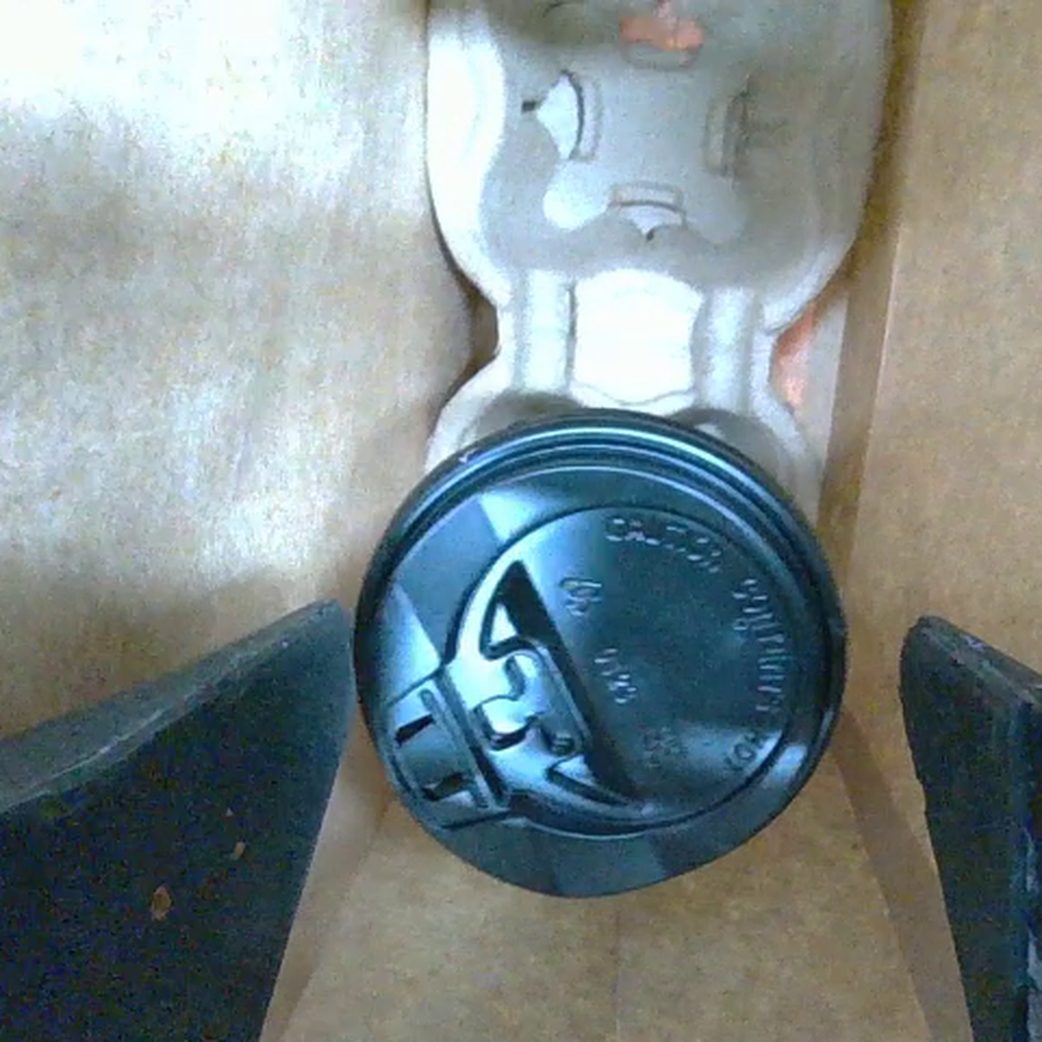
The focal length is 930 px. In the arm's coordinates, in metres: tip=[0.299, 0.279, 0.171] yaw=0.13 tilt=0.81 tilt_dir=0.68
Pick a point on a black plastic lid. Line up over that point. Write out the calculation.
Black plastic lid: pixel (604, 617)
Spot straight below the gripper: (624, 628)
Error right in the picture ≈ -0.007 m
Error up in the picture ≈ 0.007 m
Picture right, in the arm's axes = (cos(yaw), sin(yaw)) = (cos(0.13), sin(0.13)) = (0.992, 0.130)
Picture up, in the arm's axes = (-sin(yaw), cos(yaw)) = (-0.130, 0.992)
Move = error right * picture right + error up * picture up = -0.007 * (0.992, 0.130) + 0.007 * (-0.130, 0.992) = (-0.008, 0.006) m
Target = tip + move = (0.299, 0.279) + (-0.008, 0.006) = (0.291, 0.285) m
Distance to move = sqrt((-0.008)^2 + 0.006^2) = 0.010 m
Lined up before moving (within 0.02 m)? 0.010 < 0.02, so yes
